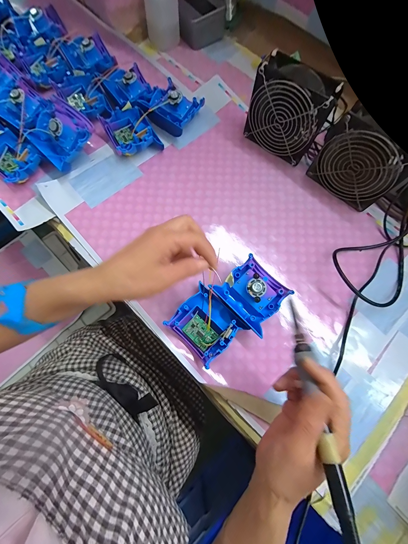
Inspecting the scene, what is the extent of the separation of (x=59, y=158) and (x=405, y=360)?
0.610 m

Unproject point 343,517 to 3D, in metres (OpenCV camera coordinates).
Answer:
(0.096, 0.170, 0.153)

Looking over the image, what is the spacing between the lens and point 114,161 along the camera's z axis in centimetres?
39.2

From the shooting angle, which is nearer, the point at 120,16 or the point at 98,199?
the point at 98,199

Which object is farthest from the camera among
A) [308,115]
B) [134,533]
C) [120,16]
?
[120,16]

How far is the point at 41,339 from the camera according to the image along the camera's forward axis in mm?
685

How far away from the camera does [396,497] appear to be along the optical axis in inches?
10.85

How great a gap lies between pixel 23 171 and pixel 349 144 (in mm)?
496

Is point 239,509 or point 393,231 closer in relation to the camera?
point 239,509

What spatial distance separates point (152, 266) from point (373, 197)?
0.362 m

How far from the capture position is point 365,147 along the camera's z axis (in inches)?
12.06

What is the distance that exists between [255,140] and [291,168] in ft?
0.281

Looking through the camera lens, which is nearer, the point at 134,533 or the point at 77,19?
the point at 134,533

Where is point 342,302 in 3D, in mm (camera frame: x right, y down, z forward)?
(213, 47, 339)

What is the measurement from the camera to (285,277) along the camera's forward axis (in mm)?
347

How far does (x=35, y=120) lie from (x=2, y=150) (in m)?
0.074

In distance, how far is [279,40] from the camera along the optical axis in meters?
0.481

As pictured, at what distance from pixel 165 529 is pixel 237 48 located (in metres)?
0.789

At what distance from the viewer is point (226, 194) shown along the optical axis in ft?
1.273

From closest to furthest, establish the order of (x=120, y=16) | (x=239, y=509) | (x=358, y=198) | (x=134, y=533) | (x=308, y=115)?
(x=134, y=533) < (x=239, y=509) < (x=308, y=115) < (x=358, y=198) < (x=120, y=16)

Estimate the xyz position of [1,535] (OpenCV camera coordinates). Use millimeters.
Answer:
(-125, 162, 136)

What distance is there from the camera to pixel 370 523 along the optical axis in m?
0.268

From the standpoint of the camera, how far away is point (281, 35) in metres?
0.476
